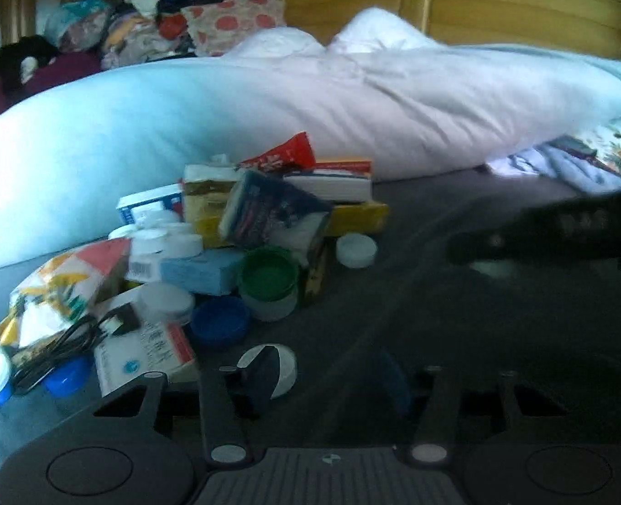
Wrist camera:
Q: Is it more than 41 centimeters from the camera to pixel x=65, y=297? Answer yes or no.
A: no
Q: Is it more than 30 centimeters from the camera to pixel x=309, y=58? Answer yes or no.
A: yes
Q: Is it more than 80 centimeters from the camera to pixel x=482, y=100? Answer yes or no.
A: no
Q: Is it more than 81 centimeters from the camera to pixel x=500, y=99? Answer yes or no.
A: no
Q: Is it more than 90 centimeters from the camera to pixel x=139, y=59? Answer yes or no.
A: yes
